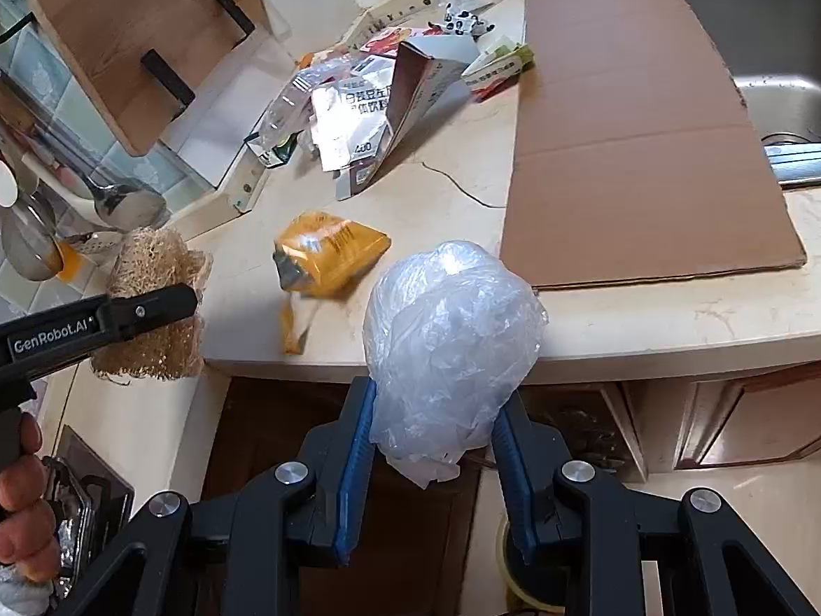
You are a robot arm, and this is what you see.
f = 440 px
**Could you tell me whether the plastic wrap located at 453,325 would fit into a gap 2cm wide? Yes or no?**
no

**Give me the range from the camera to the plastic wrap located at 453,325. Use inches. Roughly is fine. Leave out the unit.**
4

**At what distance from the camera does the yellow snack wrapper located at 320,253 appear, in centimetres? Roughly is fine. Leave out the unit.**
28

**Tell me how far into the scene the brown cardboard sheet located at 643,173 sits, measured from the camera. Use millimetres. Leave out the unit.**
227

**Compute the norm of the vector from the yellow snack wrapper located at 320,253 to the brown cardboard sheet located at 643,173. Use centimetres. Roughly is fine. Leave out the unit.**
21

